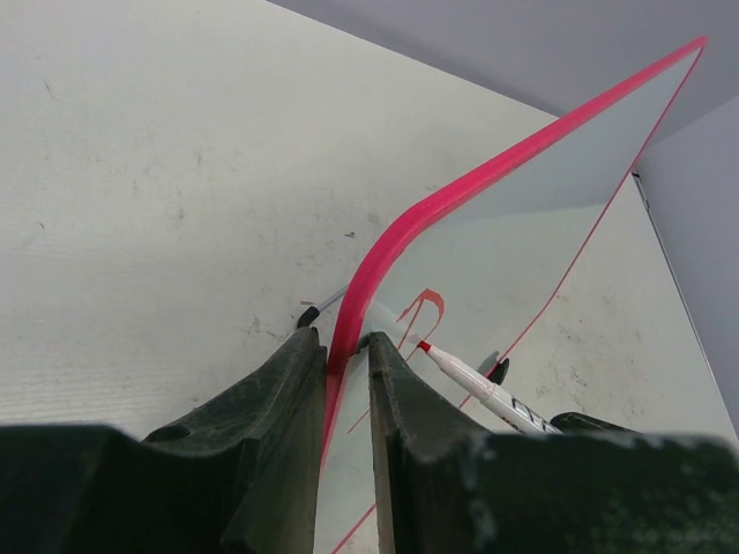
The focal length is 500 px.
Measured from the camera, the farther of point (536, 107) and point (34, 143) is point (536, 107).
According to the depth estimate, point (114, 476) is 3.3 cm from the camera.
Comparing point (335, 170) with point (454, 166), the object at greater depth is point (454, 166).
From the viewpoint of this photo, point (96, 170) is 37.2 cm away.
